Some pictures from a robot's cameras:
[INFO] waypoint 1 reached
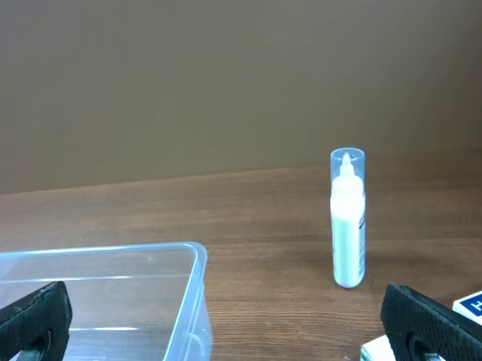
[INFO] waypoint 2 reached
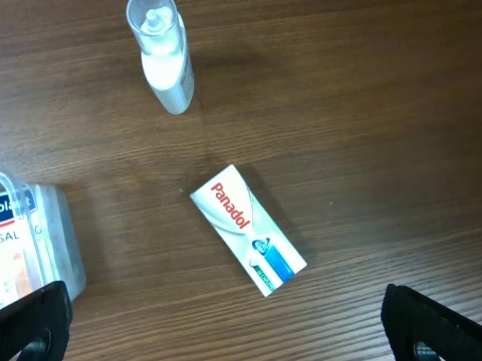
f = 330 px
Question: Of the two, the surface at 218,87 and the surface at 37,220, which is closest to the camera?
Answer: Going with the surface at 37,220.

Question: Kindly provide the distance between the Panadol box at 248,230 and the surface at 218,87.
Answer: About 0.147 m, straight-line.

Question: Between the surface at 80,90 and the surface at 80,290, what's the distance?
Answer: approx 0.194 m

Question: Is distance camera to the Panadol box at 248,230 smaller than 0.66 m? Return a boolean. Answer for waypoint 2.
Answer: true

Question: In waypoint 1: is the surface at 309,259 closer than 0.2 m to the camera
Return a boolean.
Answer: false

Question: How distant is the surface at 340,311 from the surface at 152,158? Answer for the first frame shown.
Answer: Just about 0.470 m.

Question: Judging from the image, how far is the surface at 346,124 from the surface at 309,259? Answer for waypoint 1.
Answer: My estimate is 0.294 m.

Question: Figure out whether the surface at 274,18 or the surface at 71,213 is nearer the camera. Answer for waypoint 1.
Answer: The surface at 274,18 is nearer.

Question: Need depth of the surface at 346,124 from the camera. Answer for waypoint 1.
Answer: Close to 0.582 m.

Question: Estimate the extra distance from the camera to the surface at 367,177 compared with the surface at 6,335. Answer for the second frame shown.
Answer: 0.277 m farther.

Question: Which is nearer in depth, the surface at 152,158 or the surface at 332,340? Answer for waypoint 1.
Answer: The surface at 332,340.

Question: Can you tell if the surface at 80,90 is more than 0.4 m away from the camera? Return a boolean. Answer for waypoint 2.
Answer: false

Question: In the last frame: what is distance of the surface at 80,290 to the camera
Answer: 0.300 m.

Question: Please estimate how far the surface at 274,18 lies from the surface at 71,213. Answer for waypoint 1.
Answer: Estimated: 0.490 m.

